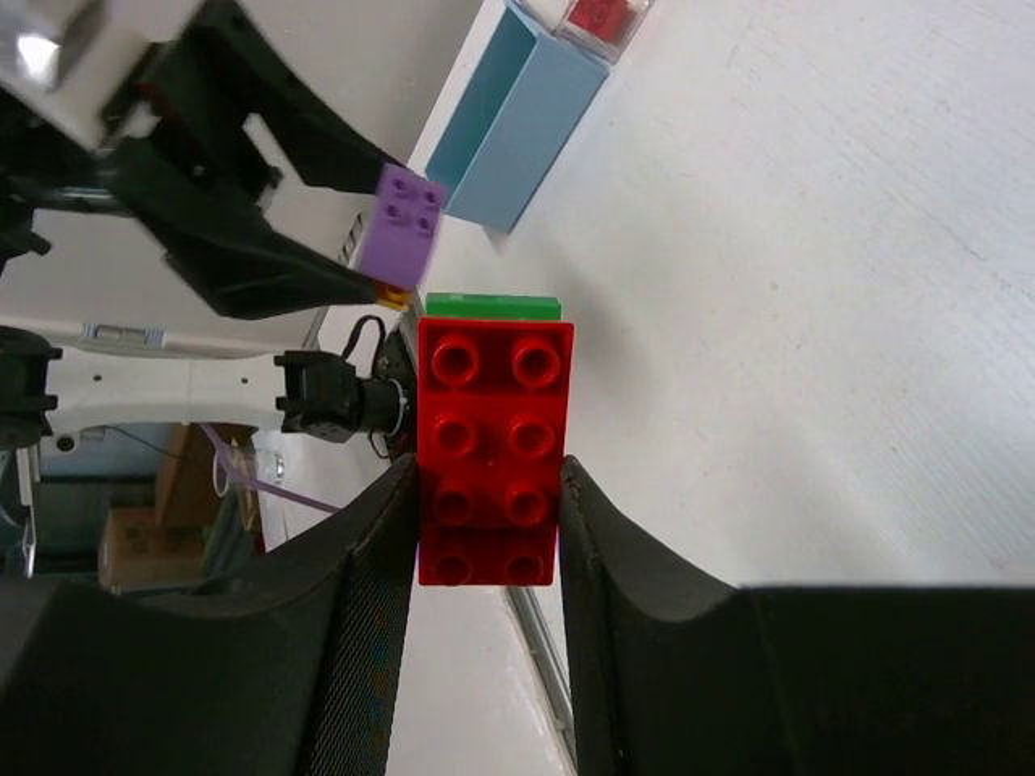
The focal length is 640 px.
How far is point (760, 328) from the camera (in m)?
0.381
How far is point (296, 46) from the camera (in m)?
0.710
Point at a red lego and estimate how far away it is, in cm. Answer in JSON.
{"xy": [494, 375], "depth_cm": 13.0}
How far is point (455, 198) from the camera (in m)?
0.550
